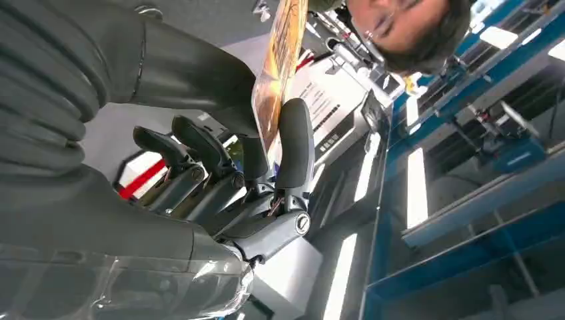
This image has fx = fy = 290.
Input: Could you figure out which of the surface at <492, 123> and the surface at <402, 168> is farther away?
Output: Looks like the surface at <402, 168>.
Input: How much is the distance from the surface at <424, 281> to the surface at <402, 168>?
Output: 1.98 meters or so.
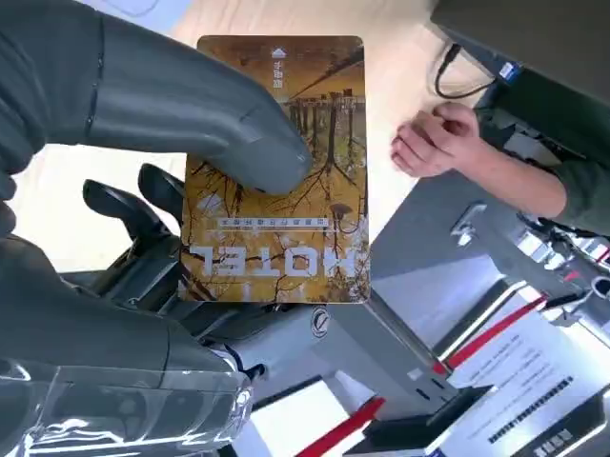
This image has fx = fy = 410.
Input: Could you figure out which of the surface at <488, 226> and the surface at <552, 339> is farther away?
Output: Looks like the surface at <552, 339>.
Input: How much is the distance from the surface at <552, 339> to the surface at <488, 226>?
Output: 3.03 meters or so.
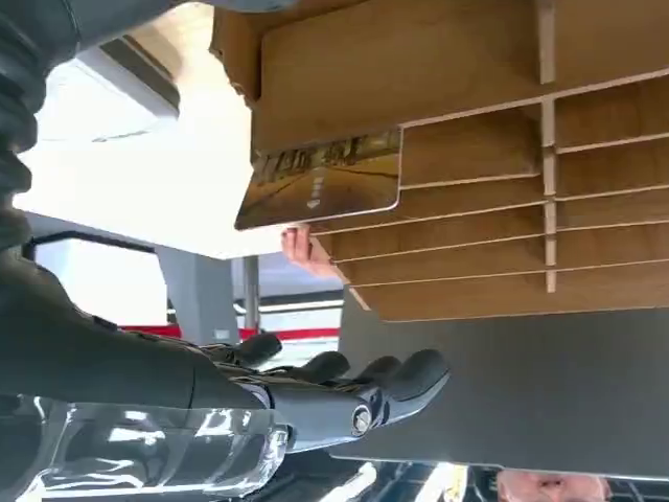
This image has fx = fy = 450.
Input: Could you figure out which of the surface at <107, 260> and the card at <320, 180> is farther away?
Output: Looks like the surface at <107, 260>.
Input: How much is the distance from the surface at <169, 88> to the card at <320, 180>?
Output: 0.14 meters or so.
